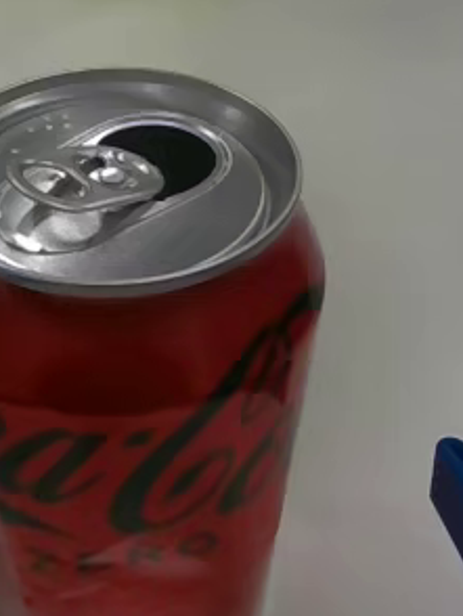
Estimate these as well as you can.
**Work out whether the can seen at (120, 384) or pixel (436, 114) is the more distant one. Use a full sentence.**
Between pixel (436, 114) and the can seen at (120, 384), the one that lies farther from the camera is pixel (436, 114).

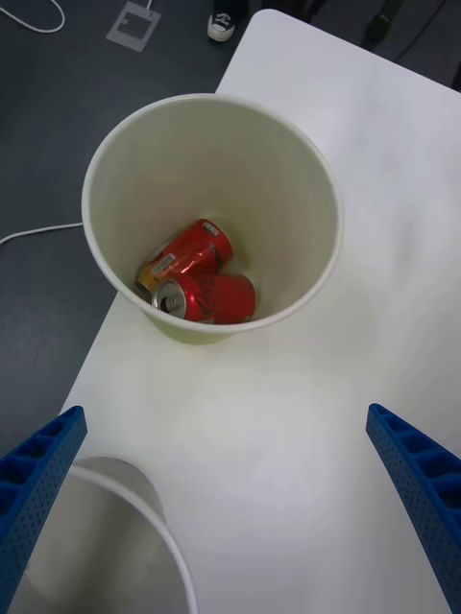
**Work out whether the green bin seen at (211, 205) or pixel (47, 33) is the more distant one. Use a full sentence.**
Between pixel (47, 33) and the green bin seen at (211, 205), the one that lies farther from the camera is pixel (47, 33).

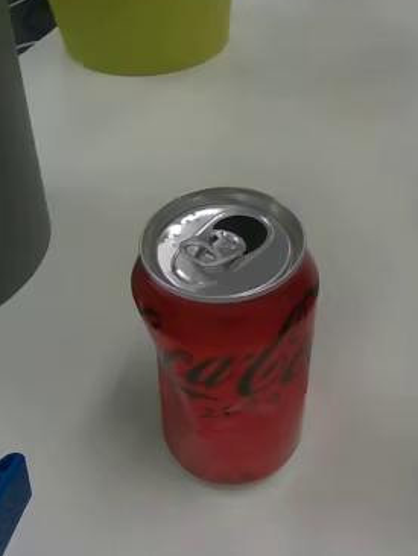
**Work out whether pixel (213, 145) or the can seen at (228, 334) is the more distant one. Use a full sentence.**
Between the can seen at (228, 334) and pixel (213, 145), the one that lies farther from the camera is pixel (213, 145).

